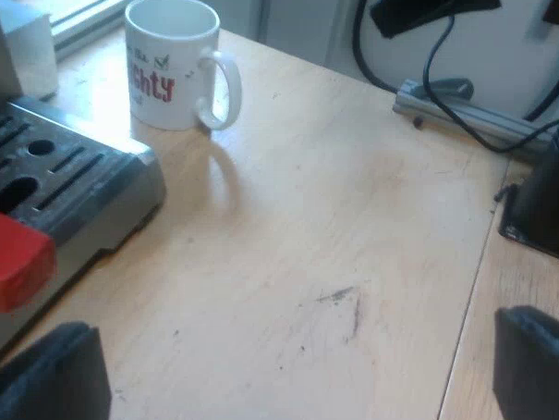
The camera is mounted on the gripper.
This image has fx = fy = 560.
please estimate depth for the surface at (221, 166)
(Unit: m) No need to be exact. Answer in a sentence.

It's about 0.51 m away.

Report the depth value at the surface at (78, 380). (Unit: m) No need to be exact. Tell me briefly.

Roughly 0.11 m from the viewpoint.

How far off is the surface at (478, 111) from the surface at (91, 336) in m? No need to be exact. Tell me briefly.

Around 0.57 m, point to point.

